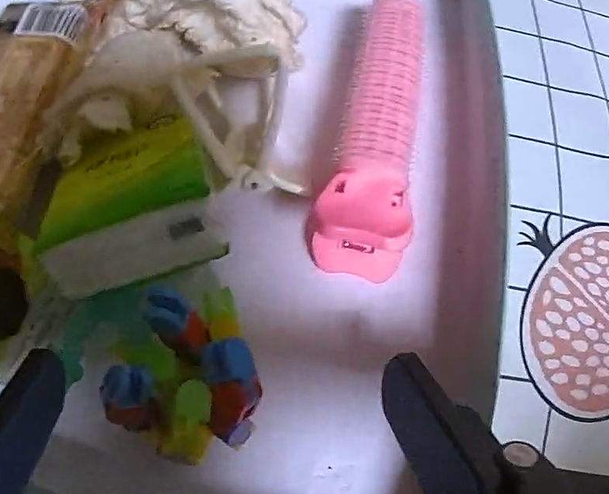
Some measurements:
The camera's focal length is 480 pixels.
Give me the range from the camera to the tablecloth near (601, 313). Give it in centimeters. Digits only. 14.6
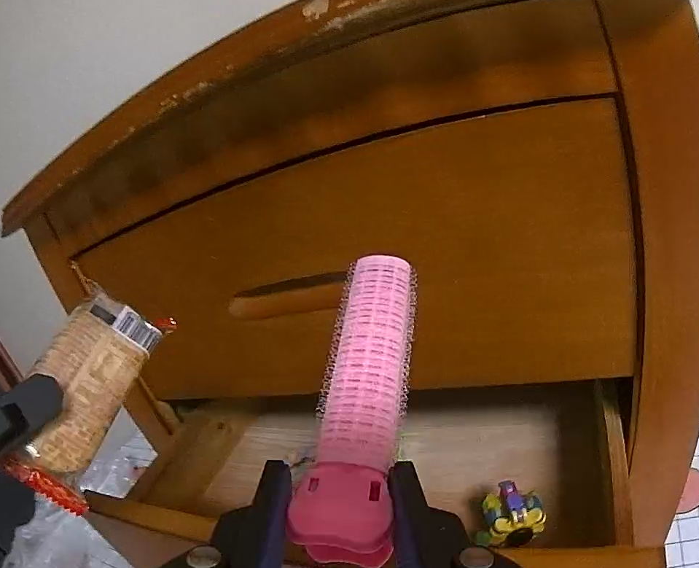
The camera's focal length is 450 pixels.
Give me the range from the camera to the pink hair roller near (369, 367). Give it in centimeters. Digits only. 13.4
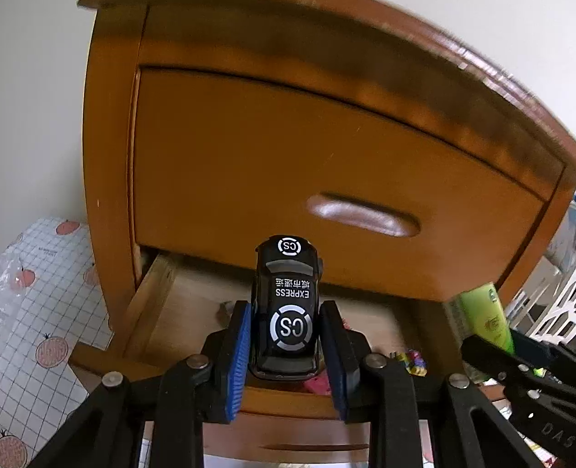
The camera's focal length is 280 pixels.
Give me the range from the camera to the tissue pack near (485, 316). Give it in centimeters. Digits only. 15.2
